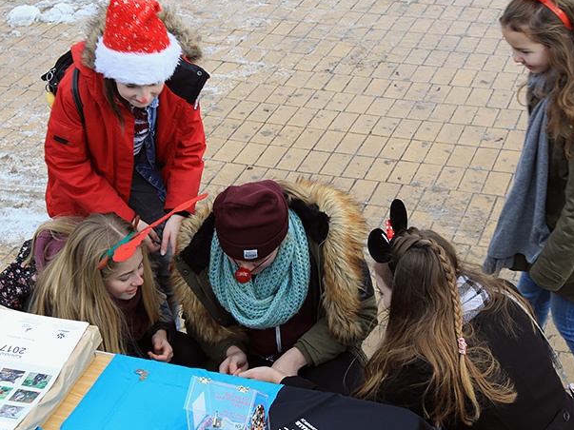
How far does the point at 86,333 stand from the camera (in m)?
2.68

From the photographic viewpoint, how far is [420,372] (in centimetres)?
252

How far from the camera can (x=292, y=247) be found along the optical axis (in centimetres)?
312

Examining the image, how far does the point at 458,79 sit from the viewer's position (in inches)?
245

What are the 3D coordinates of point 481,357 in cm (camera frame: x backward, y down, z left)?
(-254, 44, -60)

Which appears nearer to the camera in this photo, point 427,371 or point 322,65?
point 427,371

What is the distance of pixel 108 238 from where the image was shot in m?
3.08

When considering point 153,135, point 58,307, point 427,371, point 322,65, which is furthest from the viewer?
point 322,65

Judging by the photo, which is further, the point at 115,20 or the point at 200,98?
the point at 200,98

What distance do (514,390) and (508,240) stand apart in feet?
3.31

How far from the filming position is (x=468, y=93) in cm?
604

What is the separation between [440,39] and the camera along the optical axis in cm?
675

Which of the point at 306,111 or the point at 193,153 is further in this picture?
the point at 306,111

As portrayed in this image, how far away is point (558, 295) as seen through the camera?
11.1ft

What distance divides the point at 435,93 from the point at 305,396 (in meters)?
3.94

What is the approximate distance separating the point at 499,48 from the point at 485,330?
442 cm

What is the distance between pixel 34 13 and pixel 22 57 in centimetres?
78

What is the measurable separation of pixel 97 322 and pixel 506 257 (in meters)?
1.69

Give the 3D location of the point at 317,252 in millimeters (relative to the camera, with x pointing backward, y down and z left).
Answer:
(-3175, 144, -117)

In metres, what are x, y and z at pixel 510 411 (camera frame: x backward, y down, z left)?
(-2.55, 0.61, -0.69)

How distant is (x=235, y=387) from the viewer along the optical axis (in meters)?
2.54

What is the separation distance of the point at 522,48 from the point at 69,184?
1.90 meters

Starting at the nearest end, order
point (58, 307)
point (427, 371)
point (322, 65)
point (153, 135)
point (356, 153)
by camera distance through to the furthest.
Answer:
point (427, 371) < point (58, 307) < point (153, 135) < point (356, 153) < point (322, 65)
